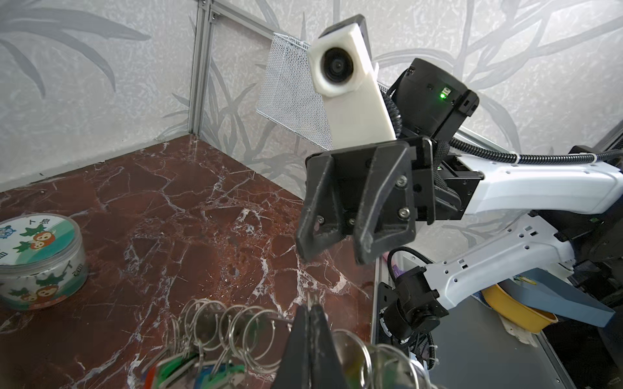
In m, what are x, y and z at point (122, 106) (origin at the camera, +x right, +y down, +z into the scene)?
(-0.467, -0.203, 0.544)

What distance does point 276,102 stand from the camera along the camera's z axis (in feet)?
1.864

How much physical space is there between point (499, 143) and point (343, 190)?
0.591 meters

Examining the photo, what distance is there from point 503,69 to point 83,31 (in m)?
0.871

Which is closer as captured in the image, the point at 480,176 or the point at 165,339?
the point at 480,176

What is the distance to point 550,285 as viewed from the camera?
668 millimetres

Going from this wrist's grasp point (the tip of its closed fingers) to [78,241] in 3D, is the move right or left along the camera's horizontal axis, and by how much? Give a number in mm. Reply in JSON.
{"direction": "left", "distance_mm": 312}

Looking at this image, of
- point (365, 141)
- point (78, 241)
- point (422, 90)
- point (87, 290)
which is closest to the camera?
point (365, 141)

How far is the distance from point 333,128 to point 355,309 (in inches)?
16.98

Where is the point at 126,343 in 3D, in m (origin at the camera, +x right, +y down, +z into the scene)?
(-0.252, 0.192, 0.300)

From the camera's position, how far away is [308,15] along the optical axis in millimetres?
561

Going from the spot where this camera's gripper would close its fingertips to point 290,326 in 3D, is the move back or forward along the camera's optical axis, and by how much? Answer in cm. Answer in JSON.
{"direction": "forward", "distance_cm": 9.6}

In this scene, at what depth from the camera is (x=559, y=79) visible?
472mm

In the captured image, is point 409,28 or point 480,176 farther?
point 409,28

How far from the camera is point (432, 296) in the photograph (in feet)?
1.244

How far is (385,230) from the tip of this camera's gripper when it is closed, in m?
0.083

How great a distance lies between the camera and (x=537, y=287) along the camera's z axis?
2.250ft

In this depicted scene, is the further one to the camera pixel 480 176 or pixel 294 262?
pixel 294 262

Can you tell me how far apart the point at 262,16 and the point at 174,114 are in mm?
385

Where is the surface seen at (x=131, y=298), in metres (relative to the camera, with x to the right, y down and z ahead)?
(-0.277, 0.152, 0.339)

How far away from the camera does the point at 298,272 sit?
49.6 cm

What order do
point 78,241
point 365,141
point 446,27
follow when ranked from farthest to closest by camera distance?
point 446,27 → point 78,241 → point 365,141

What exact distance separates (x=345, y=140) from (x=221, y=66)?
0.669 metres

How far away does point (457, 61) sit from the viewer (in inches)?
20.07

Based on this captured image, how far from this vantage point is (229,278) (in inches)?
16.68

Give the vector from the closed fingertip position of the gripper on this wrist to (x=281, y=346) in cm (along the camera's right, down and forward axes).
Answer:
(-2.0, 5.0, 6.0)

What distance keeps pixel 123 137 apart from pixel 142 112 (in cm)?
7.9
